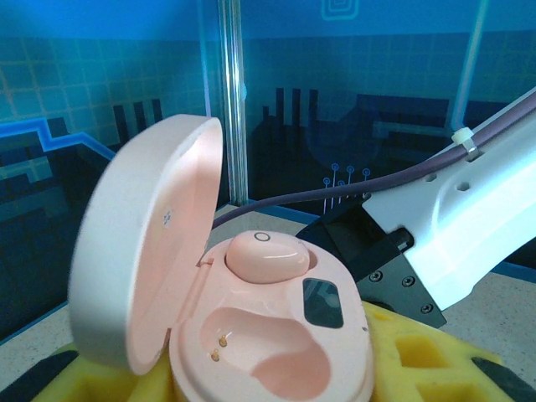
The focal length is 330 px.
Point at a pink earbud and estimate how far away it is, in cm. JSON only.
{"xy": [261, 257], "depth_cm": 7.7}
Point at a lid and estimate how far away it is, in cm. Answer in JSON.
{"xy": [146, 226], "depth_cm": 4.0}
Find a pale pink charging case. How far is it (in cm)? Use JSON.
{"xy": [172, 161], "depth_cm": 4.9}
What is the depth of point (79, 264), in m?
0.043
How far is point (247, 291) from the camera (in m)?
0.071
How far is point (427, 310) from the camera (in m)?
0.159
